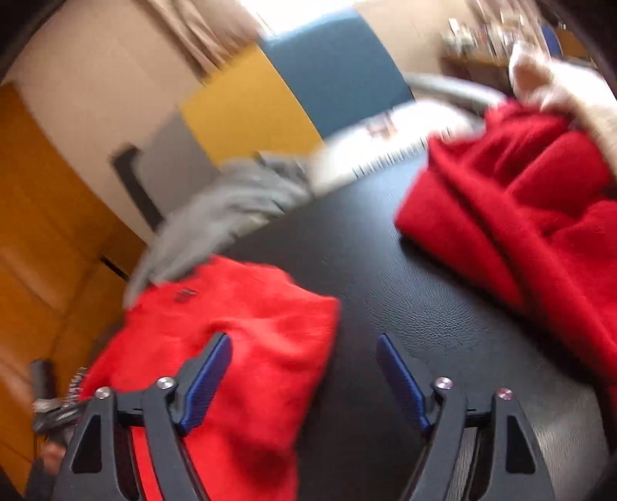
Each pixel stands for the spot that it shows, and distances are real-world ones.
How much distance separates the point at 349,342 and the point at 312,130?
0.741 metres

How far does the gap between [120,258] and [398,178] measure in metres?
1.502

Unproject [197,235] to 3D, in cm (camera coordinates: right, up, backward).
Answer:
(-33.0, 9.9, -67.0)

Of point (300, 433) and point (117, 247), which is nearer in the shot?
point (300, 433)

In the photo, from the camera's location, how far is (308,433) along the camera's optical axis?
0.475 feet

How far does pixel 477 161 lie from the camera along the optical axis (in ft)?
0.505

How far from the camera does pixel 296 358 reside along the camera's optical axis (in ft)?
0.509

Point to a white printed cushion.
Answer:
[385, 154]

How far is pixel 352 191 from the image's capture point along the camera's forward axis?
0.298 m

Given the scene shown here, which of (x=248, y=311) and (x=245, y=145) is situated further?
(x=245, y=145)

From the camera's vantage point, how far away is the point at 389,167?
0.292 m

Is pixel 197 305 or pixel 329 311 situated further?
pixel 197 305

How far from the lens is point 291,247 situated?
0.961 ft

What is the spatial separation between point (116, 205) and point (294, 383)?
5.371 ft

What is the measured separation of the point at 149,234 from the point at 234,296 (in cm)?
145.8

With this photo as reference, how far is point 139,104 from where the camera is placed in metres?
0.738

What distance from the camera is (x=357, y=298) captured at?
199mm

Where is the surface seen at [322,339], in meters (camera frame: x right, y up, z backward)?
(0.012, -0.051, -0.164)
